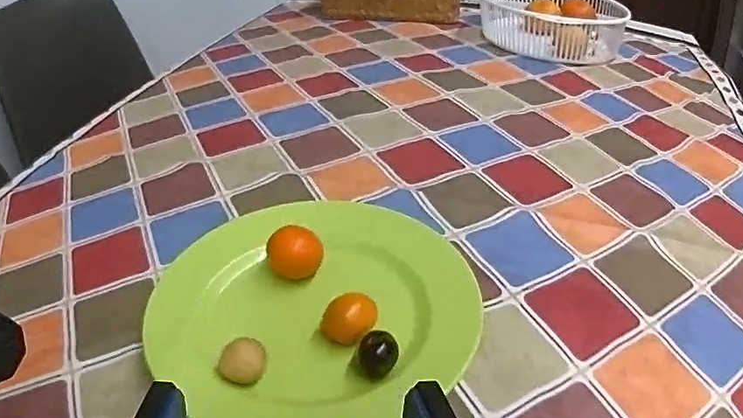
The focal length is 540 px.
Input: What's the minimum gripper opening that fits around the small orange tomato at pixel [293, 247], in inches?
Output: 1.5 inches
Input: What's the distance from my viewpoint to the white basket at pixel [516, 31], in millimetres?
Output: 710 millimetres
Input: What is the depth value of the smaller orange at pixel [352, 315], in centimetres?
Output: 32.2 centimetres
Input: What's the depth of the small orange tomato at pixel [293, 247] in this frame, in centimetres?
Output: 36.8 centimetres
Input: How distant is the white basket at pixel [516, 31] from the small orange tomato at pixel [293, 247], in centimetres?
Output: 57.6 centimetres
